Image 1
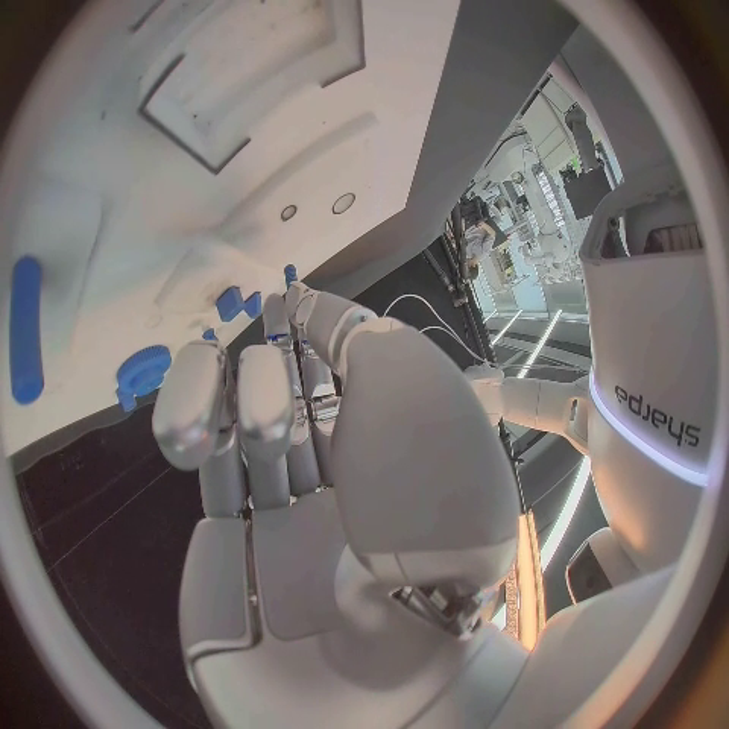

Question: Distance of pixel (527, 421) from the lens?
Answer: 36.6 cm.

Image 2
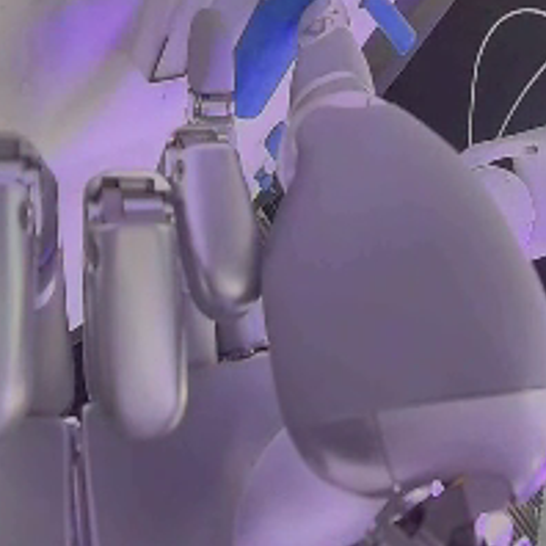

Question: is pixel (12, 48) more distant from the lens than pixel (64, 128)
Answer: Nope.

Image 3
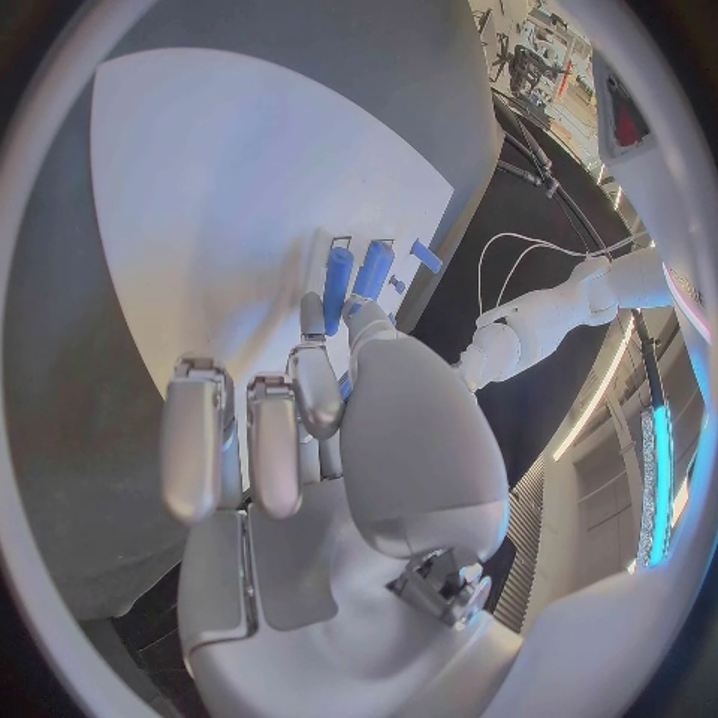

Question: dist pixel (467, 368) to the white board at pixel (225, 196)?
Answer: 37.7 cm.

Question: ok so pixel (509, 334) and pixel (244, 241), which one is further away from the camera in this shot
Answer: Pixel (509, 334).

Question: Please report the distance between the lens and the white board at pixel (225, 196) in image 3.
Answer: 6.5 cm.

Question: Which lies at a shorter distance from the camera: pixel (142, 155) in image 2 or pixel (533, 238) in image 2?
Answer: Pixel (142, 155) in image 2.

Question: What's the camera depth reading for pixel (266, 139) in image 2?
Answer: 29.3 cm.

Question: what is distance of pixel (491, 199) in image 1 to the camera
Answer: 223.1 cm.

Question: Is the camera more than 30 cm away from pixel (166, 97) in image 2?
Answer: Nope.

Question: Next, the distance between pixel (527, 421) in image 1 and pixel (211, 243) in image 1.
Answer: 57.0 cm.

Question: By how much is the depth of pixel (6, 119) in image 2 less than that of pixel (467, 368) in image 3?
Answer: 23.0 cm.

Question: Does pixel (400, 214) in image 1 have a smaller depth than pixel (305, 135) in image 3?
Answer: Nope.

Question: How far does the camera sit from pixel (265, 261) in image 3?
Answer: 10.2 cm.

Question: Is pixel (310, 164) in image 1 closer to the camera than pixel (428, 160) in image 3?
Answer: Yep.

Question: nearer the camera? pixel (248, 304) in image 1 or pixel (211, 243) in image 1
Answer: Pixel (211, 243) in image 1.

